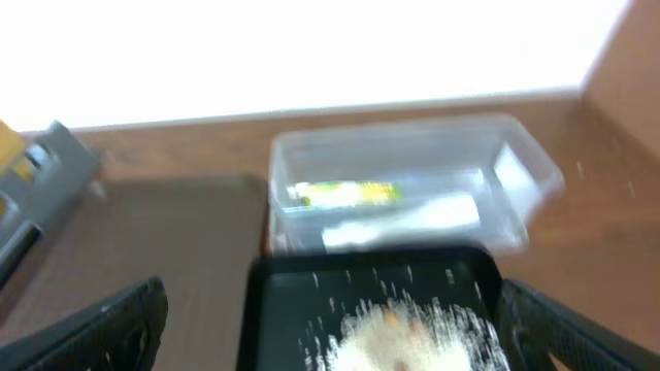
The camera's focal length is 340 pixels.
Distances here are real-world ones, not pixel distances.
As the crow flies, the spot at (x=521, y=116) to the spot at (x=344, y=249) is 44 cm.
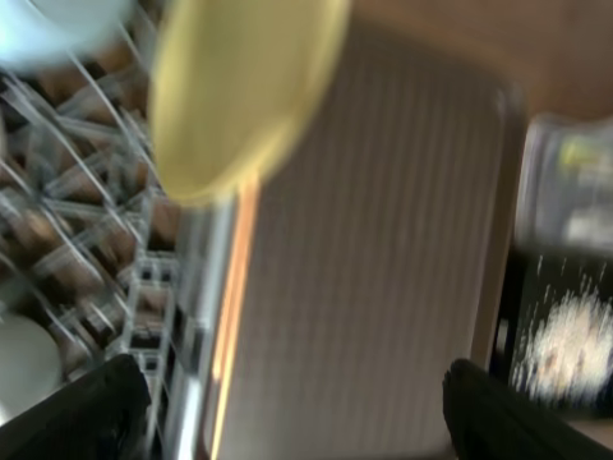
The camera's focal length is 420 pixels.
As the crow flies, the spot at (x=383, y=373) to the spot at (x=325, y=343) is 7 cm.
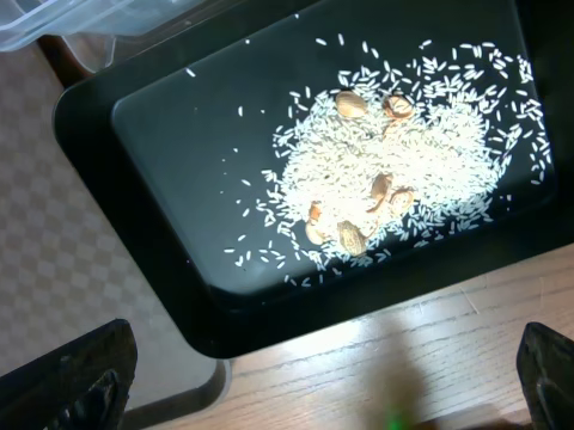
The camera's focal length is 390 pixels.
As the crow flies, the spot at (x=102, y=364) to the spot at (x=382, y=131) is 19 cm.
